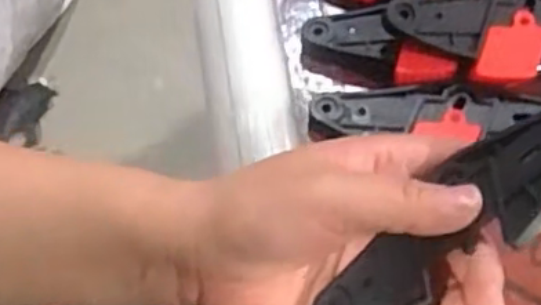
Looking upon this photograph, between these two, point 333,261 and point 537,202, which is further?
point 333,261

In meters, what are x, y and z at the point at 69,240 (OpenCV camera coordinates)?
(-0.077, 0.034, 0.317)

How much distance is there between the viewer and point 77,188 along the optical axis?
324mm

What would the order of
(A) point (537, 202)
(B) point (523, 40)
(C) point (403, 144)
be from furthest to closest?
1. (B) point (523, 40)
2. (C) point (403, 144)
3. (A) point (537, 202)

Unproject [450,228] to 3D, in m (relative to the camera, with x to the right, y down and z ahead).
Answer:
(0.066, 0.028, 0.292)

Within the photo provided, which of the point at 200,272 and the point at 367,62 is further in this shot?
the point at 367,62

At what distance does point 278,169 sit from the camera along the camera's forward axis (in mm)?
308

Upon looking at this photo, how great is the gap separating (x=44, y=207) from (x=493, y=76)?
21.3 cm

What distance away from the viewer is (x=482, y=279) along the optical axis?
0.941 ft

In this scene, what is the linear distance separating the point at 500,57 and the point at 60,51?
1004mm

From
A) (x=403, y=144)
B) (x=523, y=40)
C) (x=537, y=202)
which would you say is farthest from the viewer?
(x=523, y=40)

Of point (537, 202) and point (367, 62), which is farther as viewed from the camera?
point (367, 62)

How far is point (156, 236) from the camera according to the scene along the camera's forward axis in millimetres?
307

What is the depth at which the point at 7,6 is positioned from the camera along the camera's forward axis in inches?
45.29

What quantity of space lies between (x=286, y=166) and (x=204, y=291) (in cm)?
5.8

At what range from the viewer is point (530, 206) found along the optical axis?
11.22 inches

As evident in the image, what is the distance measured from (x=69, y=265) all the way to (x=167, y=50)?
101.1 cm

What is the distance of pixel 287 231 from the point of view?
0.289 m

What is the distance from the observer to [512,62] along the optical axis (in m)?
0.385

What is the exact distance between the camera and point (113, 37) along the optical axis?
1310 mm

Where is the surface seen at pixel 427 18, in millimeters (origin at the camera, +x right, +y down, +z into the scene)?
(76, -65, 386)

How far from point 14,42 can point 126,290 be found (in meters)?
0.916

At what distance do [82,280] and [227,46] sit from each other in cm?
14.8
